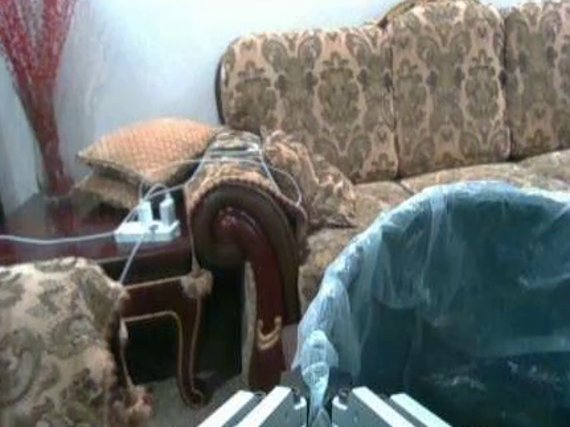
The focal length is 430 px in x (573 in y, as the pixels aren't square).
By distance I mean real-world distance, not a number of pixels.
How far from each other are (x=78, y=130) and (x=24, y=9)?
17.55 inches

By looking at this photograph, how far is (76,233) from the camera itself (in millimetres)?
1596

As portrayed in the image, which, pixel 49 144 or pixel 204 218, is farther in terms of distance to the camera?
pixel 49 144

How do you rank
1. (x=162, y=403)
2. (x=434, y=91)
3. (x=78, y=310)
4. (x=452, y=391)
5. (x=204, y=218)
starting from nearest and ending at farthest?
1. (x=452, y=391)
2. (x=78, y=310)
3. (x=204, y=218)
4. (x=162, y=403)
5. (x=434, y=91)

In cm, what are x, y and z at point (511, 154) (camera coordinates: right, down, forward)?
(105.8, -20.8, 199.2)

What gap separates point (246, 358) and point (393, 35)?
1239 mm

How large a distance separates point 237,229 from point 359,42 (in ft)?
3.104

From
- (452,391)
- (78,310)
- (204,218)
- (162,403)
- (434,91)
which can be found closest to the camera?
(452,391)

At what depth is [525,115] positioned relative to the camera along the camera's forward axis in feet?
6.445

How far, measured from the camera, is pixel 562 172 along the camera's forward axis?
1.760 m

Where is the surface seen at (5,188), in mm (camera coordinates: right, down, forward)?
(-1397, -93, 2168)

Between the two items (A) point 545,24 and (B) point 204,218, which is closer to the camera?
(B) point 204,218

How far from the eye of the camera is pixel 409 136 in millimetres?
1935

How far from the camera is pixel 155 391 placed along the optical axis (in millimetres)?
1635

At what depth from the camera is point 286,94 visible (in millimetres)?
1866

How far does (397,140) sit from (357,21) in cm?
53.4

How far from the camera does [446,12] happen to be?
192.4 centimetres

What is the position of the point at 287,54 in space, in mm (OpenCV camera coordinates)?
(12, -508, 1860)

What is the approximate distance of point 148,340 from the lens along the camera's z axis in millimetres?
1521

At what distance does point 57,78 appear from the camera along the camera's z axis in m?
2.071

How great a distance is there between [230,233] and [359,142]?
0.806 meters

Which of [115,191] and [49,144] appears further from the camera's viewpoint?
[49,144]

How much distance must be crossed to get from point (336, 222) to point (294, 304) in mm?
271
